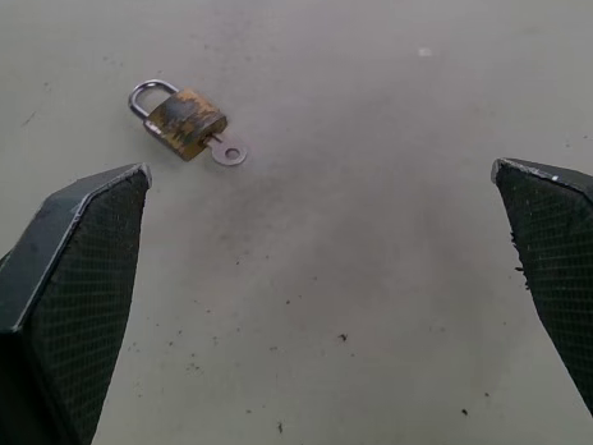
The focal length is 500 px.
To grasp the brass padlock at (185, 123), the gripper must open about 0.025 m.
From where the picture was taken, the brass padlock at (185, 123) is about 0.195 m away.
